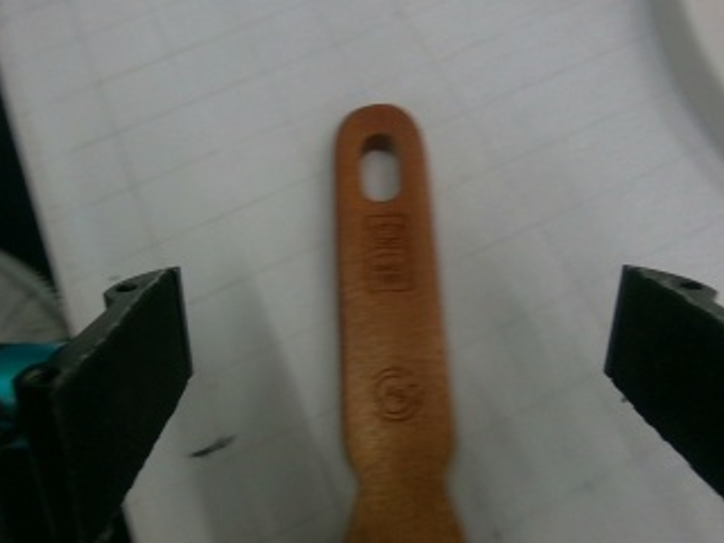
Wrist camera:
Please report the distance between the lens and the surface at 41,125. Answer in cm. Estimated at 14.1 cm.
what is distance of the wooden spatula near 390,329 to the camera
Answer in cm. 11.9 cm or so.
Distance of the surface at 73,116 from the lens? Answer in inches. Looks like 5.6 in.
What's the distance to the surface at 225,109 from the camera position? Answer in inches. 5.6 in from the camera.
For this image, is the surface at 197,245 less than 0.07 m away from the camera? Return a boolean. false
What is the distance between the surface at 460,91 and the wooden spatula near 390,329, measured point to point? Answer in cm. About 7.4 cm, straight-line.
